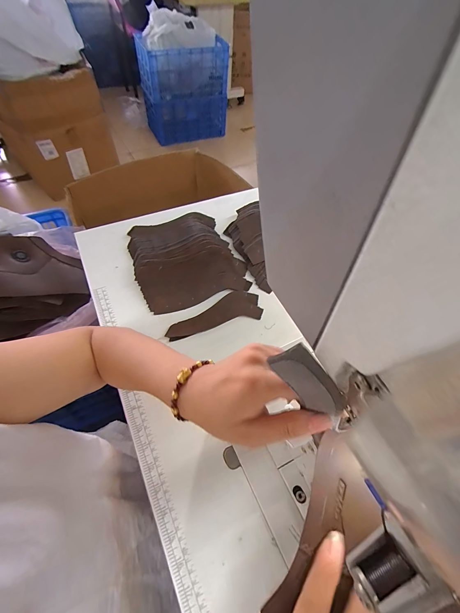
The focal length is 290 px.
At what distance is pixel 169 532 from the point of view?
331 mm

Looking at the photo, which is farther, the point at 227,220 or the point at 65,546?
the point at 227,220

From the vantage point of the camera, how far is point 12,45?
4.430 ft

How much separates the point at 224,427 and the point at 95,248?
47.9cm

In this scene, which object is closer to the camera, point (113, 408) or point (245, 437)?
point (245, 437)

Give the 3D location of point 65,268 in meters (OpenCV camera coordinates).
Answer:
(-0.376, -0.086, 0.665)

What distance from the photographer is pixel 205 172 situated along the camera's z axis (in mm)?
1056

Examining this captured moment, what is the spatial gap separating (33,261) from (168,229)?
30.8 cm

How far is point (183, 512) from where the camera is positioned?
342mm

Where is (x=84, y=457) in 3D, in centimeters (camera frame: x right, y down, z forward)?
(-16.2, 16.9, 32.4)

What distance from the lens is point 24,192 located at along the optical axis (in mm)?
1947

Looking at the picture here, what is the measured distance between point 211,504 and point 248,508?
4.4 centimetres

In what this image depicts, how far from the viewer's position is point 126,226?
1.928 ft

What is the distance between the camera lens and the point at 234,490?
1.176 feet

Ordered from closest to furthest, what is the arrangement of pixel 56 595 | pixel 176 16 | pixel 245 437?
pixel 245 437
pixel 56 595
pixel 176 16

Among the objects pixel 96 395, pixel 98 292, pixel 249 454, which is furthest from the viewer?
pixel 96 395

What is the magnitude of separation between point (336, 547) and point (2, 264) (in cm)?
69.2

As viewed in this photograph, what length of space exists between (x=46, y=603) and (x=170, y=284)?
1.273ft

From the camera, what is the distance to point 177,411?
0.23 meters

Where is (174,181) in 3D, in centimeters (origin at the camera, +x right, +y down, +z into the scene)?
(-19.8, -45.1, 104.5)

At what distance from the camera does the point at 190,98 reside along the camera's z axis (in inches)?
82.80

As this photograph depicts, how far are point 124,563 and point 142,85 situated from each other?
2.73 metres

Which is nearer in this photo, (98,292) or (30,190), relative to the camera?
(98,292)
